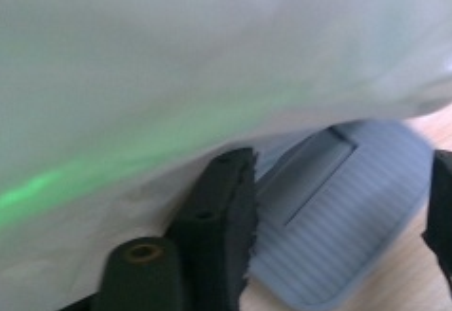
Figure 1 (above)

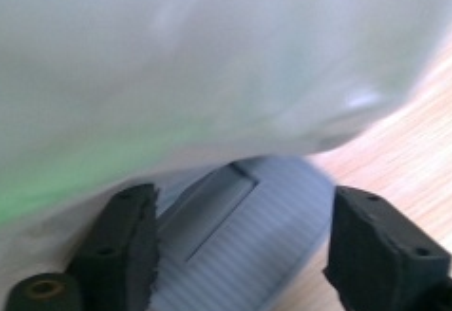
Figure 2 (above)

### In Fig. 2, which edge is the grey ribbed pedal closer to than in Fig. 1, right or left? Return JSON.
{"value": "left"}

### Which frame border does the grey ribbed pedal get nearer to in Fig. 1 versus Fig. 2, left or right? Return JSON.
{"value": "right"}

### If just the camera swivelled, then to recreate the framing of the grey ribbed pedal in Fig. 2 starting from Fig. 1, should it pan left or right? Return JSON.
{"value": "right"}

